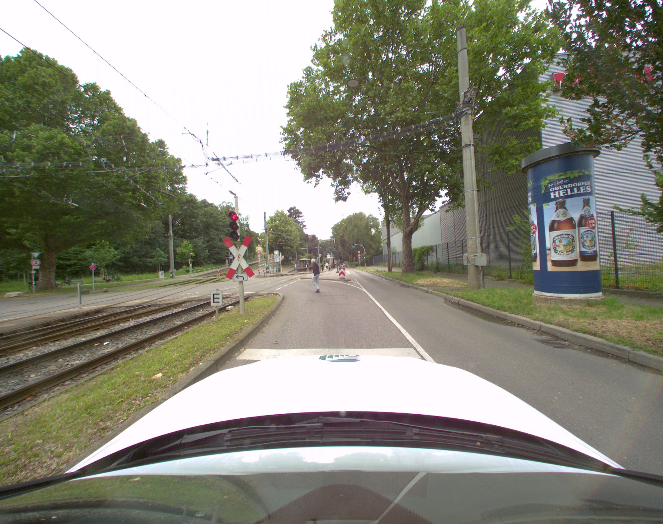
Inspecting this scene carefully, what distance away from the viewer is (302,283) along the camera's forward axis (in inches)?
782

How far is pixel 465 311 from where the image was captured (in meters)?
7.69

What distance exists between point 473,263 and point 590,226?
4304mm

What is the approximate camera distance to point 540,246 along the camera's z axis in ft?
22.5

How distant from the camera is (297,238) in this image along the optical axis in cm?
7069

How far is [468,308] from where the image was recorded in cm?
844

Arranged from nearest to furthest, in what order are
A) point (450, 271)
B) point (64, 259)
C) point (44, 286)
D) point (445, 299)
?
point (445, 299) < point (450, 271) < point (44, 286) < point (64, 259)

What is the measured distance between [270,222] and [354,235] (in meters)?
22.9

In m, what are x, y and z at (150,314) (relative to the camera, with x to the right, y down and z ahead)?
(-7.60, 2.15, 10.12)

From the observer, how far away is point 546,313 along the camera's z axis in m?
5.81

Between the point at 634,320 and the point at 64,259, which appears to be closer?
the point at 634,320

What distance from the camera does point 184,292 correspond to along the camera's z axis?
1774 cm

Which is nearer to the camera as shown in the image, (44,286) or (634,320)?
(634,320)

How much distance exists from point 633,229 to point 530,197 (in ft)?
43.1

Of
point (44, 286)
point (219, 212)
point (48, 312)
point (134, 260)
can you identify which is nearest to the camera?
point (48, 312)

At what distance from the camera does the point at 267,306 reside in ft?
26.8

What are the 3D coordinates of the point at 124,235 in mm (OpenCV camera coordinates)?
(-24028, -2770, 28198)

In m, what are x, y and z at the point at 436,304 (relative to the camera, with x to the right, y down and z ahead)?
(3.63, 1.59, 8.98)

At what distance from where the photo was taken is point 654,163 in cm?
392

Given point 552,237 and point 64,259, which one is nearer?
point 552,237

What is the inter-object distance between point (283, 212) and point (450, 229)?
4279cm

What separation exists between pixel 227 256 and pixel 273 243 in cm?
2851

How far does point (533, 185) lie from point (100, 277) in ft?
177
